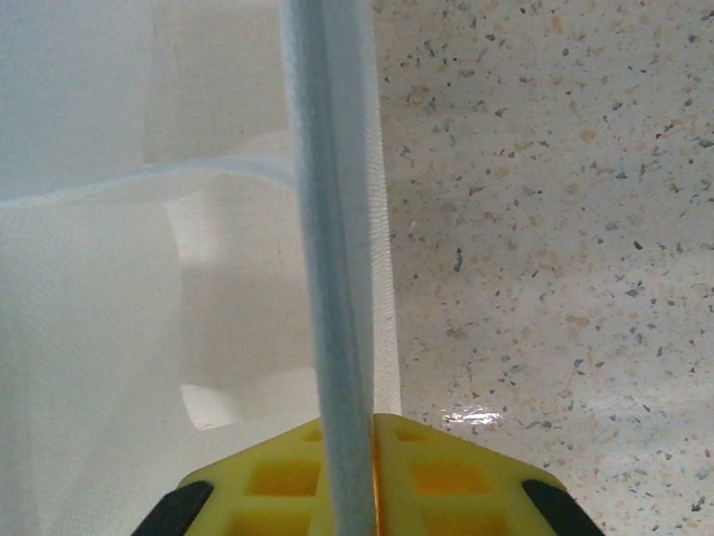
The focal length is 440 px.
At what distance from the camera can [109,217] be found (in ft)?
0.516

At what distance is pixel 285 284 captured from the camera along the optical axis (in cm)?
15.2

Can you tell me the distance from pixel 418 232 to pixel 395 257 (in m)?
0.012

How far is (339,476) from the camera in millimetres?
64

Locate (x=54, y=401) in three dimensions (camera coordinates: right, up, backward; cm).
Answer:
(-12.0, -5.1, -17.0)

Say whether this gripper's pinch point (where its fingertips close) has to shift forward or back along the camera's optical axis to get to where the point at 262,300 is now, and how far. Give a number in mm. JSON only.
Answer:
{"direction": "forward", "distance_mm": 61}

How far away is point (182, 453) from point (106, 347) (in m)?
0.050

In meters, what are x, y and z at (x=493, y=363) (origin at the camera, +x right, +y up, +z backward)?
(0.047, -0.032, -0.152)

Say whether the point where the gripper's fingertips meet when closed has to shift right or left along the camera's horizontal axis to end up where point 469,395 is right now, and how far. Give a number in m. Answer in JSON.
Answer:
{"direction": "right", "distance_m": 0.038}

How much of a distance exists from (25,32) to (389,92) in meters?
0.131

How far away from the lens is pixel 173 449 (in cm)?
16.6

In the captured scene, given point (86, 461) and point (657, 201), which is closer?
point (657, 201)

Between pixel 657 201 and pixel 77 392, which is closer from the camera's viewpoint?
pixel 657 201

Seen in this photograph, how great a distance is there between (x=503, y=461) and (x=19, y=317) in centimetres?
18.3

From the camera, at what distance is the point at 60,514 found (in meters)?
0.172

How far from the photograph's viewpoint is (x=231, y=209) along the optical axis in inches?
5.98

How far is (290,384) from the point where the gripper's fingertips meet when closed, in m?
0.069

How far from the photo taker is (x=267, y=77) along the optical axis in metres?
0.148

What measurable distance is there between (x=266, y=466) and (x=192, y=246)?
10.4cm

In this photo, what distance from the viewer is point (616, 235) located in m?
0.143

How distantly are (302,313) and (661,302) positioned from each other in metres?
0.121

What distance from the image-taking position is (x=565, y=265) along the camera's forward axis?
0.479 feet

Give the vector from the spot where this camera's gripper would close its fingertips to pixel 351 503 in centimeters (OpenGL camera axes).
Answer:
(-0.2, 0.0, 2.8)

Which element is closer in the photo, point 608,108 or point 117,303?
point 608,108

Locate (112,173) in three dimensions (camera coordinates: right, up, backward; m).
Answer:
(-0.089, 0.036, -0.156)
